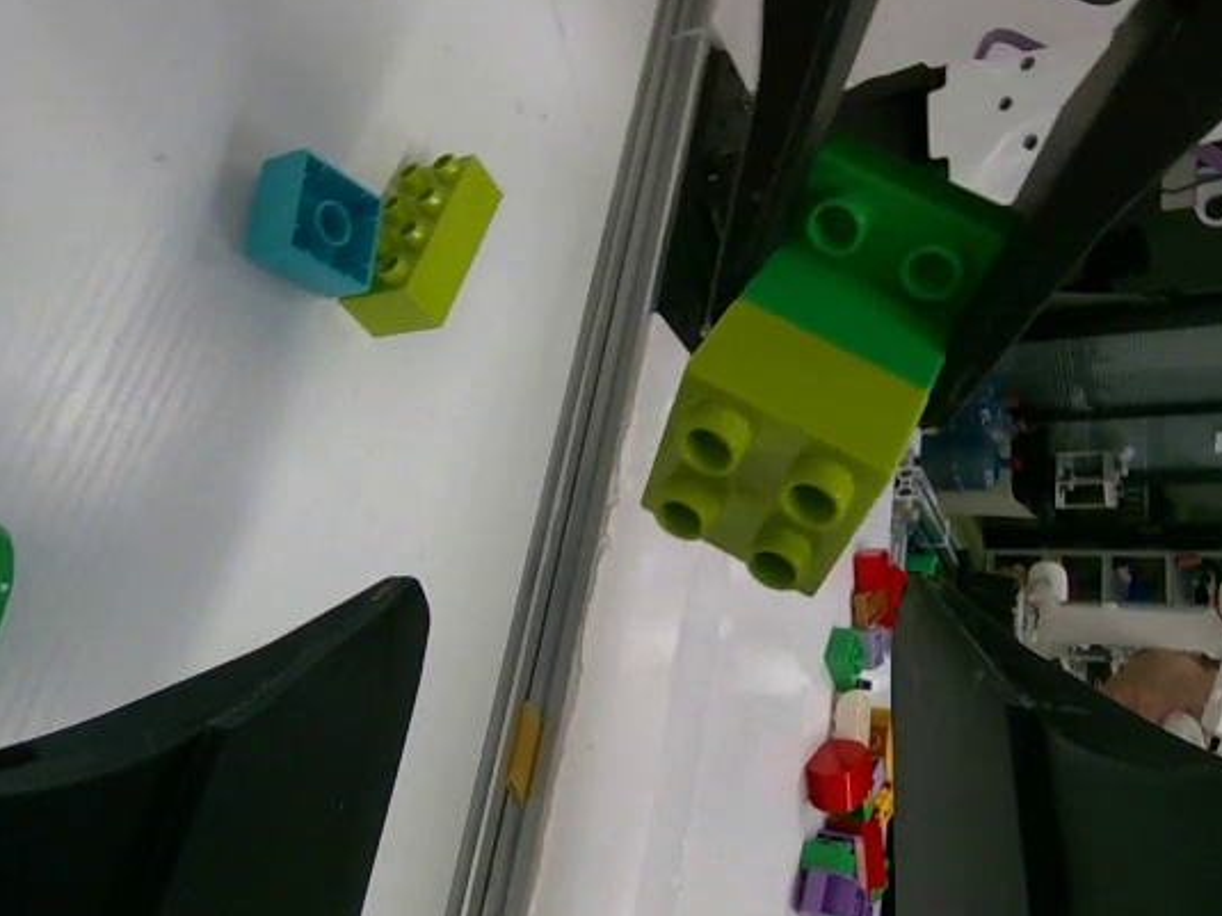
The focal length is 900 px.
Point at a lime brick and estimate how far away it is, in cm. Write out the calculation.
Position in the image: (441, 202)
Endpoints: (383, 334), (461, 158)
Span in the image = sqrt((461 - 383)**2 + (334 - 158)**2) = 193 px
Real span ~ 6.7 cm
Depth = focal length * real span / span in the image = 900 * 6.7 / 193 = 31.2 cm
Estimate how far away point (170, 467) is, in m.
0.244
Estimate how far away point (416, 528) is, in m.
0.328
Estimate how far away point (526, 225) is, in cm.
38.8
